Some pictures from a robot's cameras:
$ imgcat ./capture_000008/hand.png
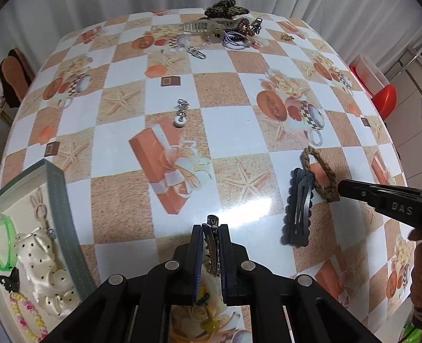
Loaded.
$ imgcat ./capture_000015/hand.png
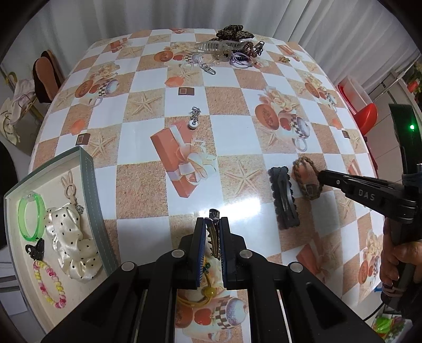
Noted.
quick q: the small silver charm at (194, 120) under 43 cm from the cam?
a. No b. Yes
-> b. Yes
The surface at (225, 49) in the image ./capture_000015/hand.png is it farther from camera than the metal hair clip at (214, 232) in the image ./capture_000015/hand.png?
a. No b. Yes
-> b. Yes
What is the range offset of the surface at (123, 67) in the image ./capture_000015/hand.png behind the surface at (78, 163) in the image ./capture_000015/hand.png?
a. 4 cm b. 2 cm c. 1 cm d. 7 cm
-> d. 7 cm
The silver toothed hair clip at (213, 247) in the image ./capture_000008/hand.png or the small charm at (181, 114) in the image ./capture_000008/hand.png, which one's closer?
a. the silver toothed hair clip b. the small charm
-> a. the silver toothed hair clip
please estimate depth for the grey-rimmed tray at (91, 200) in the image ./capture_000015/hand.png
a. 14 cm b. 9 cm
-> a. 14 cm
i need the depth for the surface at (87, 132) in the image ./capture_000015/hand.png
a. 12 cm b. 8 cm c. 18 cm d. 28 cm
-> c. 18 cm
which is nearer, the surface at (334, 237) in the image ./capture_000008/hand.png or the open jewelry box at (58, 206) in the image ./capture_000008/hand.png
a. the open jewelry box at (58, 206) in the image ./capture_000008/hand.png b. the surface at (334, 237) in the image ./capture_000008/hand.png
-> a. the open jewelry box at (58, 206) in the image ./capture_000008/hand.png
